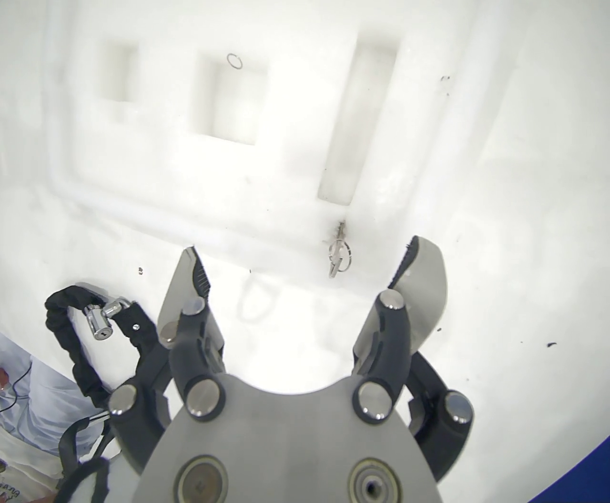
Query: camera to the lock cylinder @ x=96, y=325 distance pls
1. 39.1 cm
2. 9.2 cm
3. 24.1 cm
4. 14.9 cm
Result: 3. 24.1 cm
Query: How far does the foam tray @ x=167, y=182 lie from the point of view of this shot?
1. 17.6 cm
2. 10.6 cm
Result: 1. 17.6 cm
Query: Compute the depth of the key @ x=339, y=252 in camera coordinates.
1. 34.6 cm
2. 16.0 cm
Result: 2. 16.0 cm
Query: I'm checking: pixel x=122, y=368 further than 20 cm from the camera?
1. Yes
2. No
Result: 1. Yes
